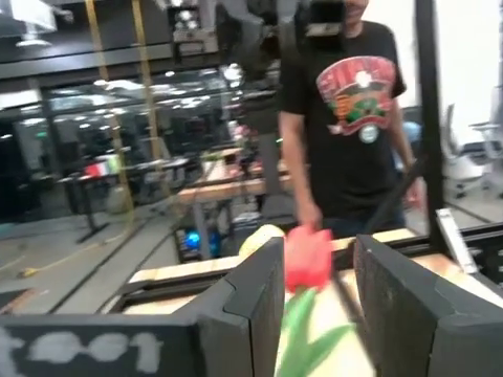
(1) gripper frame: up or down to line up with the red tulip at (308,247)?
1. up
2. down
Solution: 2
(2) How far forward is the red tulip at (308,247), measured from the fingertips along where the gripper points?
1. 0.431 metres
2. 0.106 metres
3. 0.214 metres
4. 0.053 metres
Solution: 2
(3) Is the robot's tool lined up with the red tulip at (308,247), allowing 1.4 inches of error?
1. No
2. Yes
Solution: 1
